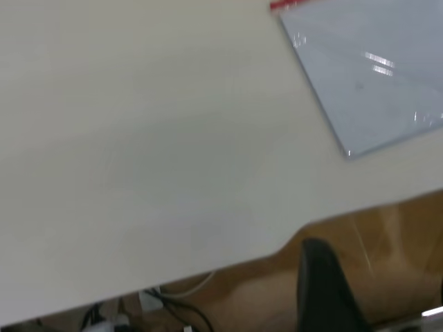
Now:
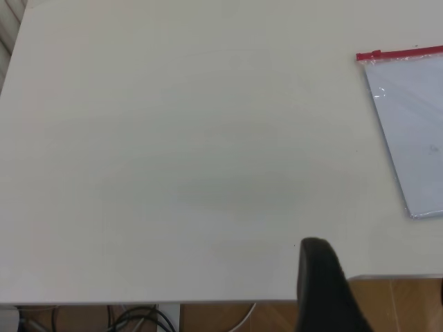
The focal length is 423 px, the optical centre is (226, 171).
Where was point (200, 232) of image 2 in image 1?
[156, 216]
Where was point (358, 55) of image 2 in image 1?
[271, 5]
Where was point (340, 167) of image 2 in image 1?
[276, 123]
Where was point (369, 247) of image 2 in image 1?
[315, 193]
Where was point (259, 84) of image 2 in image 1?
[181, 52]
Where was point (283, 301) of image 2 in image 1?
[247, 262]
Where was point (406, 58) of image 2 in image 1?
out of view
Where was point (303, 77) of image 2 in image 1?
[223, 37]
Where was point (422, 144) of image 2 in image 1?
[346, 84]
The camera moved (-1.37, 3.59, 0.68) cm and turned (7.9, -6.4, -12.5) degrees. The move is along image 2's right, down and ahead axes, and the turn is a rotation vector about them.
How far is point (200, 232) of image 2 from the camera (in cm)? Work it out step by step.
In image 1: (156, 216)
Lens distortion: small
Corrected for the turn = (156, 216) rotated by (-7.9, 6.4, 12.5) degrees = (188, 263)
Disparity in y = 263 − 232 = 31 px
Pixels from centre = 263 − 171 = 92 px
Depth = (focal length × move down − pixels from centre × move ahead) ÷ disparity = (423 × 3.59 − 92 × 0.68) ÷ 31 = (1518.57 − 62.56) ÷ 31 = 1456.01 ÷ 31 = 47.0 cm
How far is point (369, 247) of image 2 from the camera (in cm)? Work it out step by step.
In image 1: (315, 193)
Lens distortion: small
Corrected for the turn = (315, 193) rotated by (-7.9, 6.4, 12.5) degrees = (354, 279)
Disparity in y = 279 − 247 = 32 px
Pixels from centre = 279 − 171 = 108 px
Depth = (focal length × move down − pixels from centre × move ahead) ÷ disparity = (423 × 3.59 − 108 × 0.68) ÷ 32 = (1518.57 − 73.44) ÷ 32 = 1445.13 ÷ 32 = 45.2 cm
